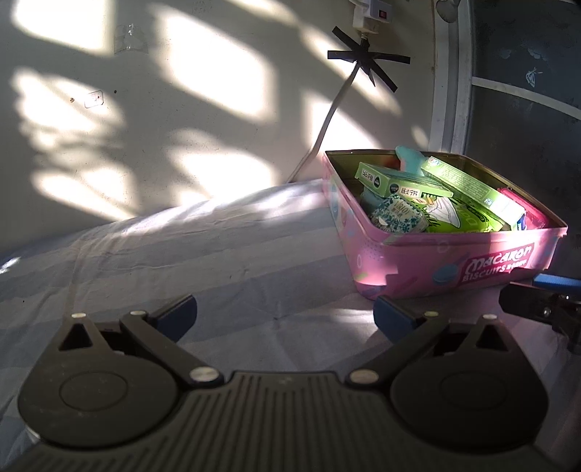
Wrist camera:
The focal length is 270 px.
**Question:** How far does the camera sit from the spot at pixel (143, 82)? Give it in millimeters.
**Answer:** Somewhere near 334 mm.

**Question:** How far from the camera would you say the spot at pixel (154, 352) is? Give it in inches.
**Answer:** Somewhere near 2.6 in.

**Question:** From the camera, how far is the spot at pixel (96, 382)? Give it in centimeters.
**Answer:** It's 4.6 cm away.

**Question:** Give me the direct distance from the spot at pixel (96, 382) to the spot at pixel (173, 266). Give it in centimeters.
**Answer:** Approximately 26.0 cm.

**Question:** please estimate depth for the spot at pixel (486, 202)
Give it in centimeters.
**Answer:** Close to 27.7 cm.

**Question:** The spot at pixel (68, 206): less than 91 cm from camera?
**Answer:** yes

